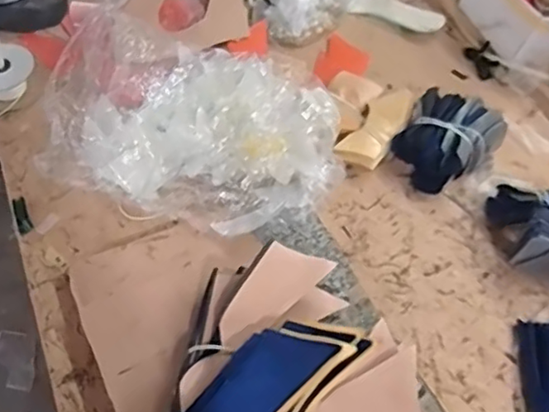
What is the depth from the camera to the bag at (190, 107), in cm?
77.7
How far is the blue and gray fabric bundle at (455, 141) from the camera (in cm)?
77.6
